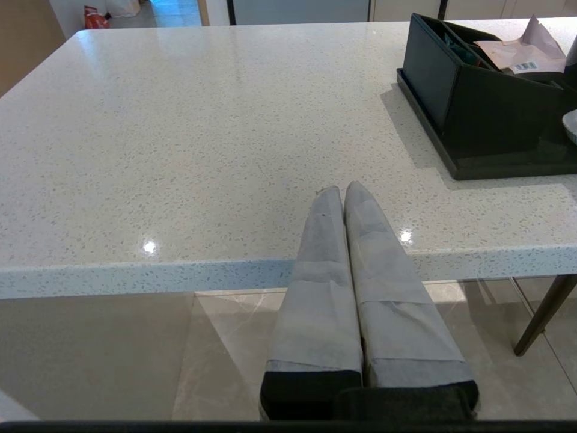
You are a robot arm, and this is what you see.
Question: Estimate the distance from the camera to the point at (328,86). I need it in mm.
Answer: Around 546 mm

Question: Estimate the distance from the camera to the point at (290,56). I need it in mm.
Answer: Around 626 mm

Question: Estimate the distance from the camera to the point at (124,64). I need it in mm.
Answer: Around 614 mm

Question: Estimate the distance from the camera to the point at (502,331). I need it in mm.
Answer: Around 1154 mm

